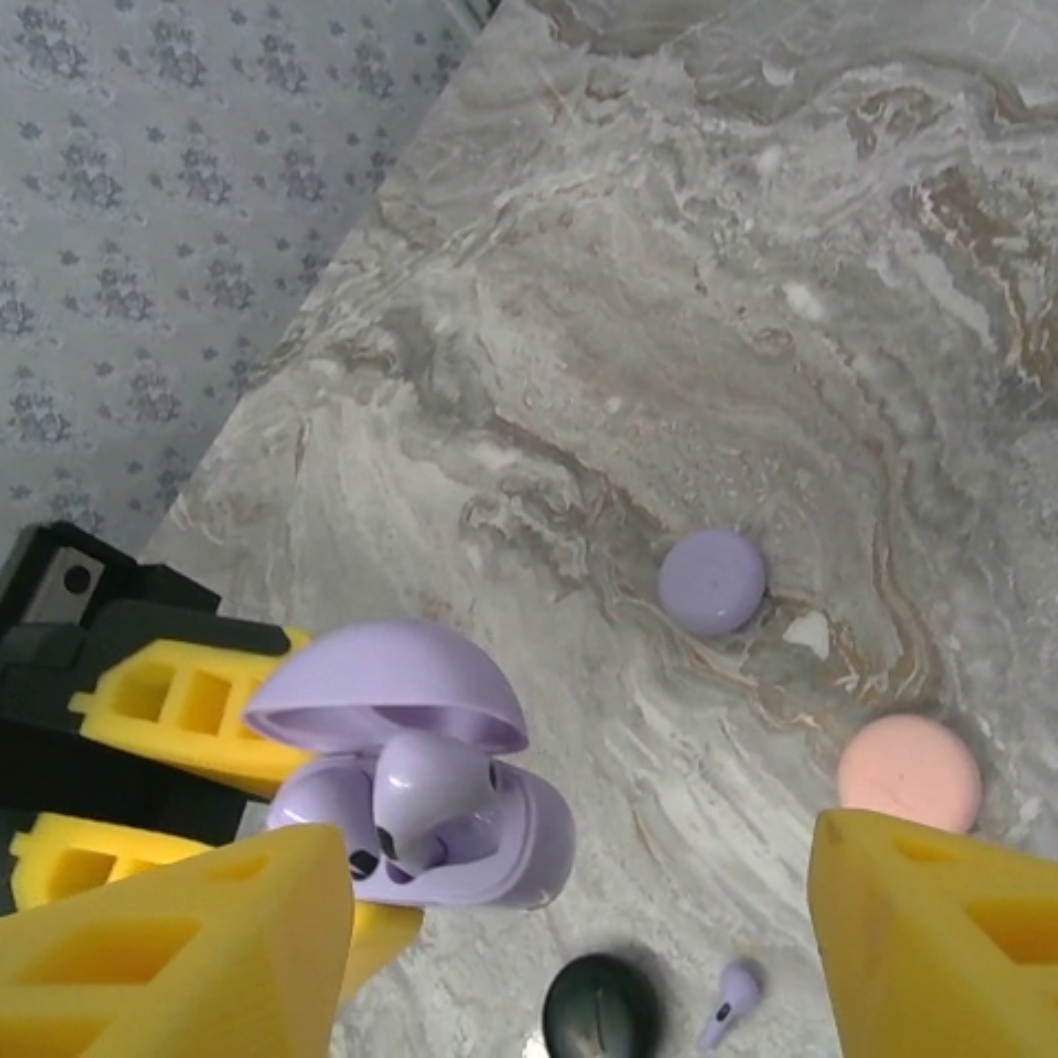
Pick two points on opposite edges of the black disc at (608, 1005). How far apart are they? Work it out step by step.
Real size ≈ 4.6 cm
Endpoints: (543, 1005), (657, 1005)
Apparent size = 657 − 543 = 114 px
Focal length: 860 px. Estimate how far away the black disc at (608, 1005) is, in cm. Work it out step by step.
Depth = focal length × real size / apparent size = 860 × 4.6 / 114 = 34.7 cm
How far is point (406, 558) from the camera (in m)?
0.518
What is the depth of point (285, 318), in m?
0.770
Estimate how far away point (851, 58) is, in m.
0.495
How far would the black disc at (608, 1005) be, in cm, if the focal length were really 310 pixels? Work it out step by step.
Depth = focal length × real size / apparent size = 310 × 4.6 / 114 = 12.5 cm
